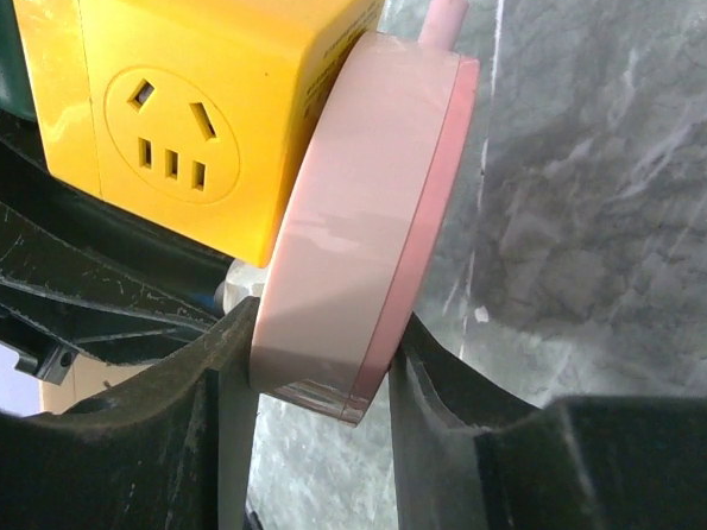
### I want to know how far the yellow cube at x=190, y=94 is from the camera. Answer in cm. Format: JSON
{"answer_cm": 9.3}

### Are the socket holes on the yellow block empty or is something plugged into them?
The visible socket holes are empty.

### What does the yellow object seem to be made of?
It seems to be made of hard plastic.

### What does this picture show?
A gripper with dark jaws holds a pink rounded object beside a yellow power socket block, above a grey marbled surface.

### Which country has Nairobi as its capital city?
Nairobi is the capital of Kenya.

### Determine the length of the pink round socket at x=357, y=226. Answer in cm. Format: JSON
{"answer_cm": 8.3}

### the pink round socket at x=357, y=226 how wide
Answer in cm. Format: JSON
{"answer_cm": 2.8}

